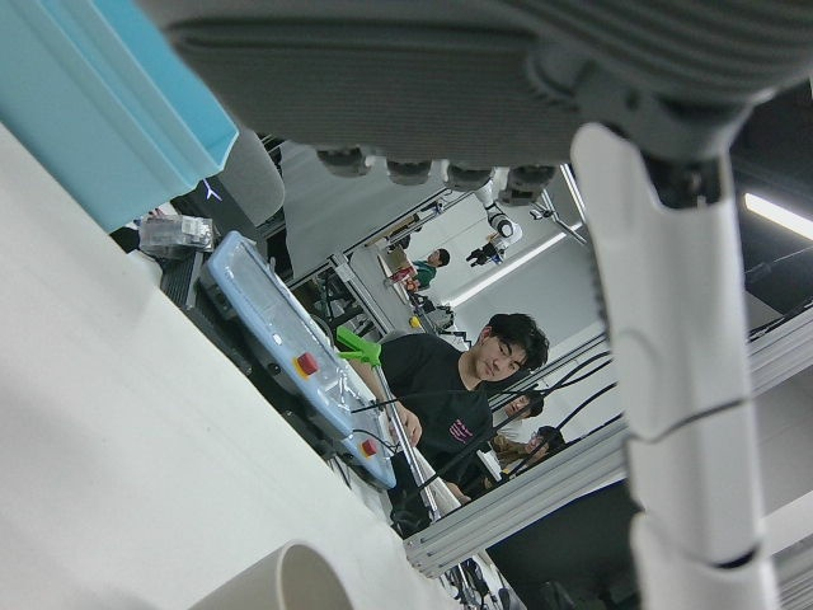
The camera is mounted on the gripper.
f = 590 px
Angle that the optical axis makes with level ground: 5°
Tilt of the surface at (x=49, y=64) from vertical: 7°
